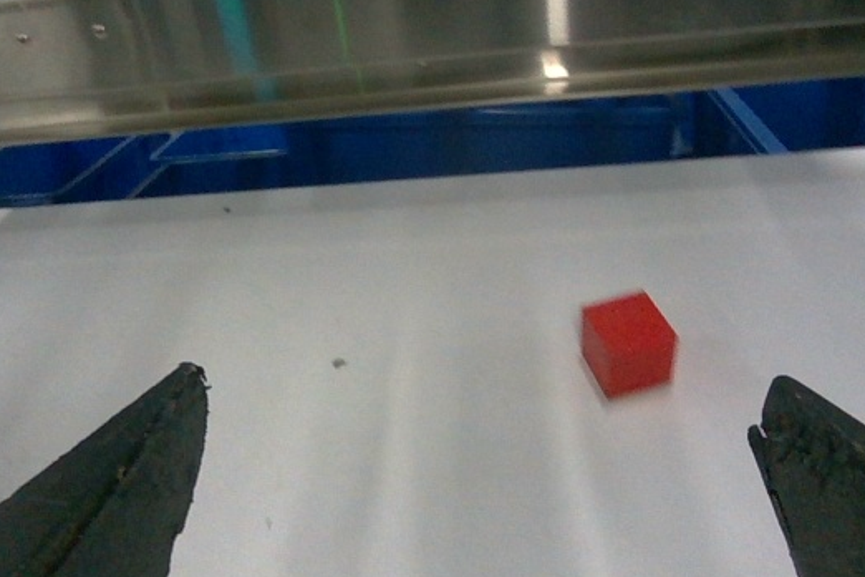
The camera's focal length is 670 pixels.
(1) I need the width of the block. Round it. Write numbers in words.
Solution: five centimetres
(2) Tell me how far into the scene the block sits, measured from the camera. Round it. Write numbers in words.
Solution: thirty-two centimetres
